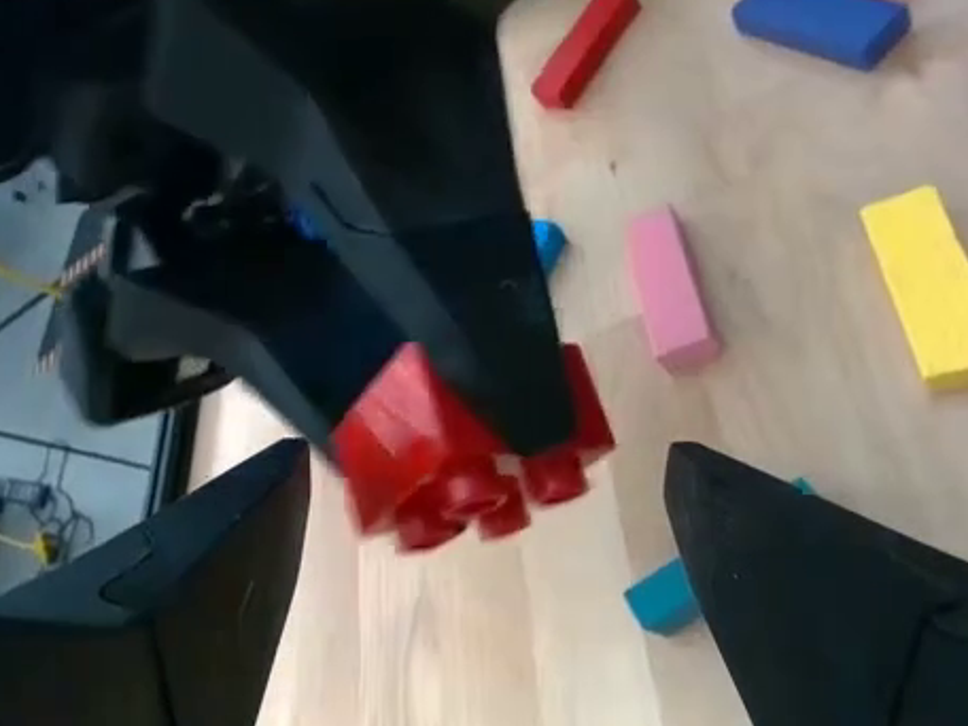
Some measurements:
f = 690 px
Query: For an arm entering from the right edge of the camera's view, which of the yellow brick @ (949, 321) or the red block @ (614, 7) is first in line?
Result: The yellow brick
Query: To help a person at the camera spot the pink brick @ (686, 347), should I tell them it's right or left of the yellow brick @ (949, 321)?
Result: Left
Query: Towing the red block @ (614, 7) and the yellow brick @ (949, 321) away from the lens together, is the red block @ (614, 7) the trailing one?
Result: No
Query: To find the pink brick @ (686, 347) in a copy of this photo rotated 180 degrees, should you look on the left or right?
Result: Left
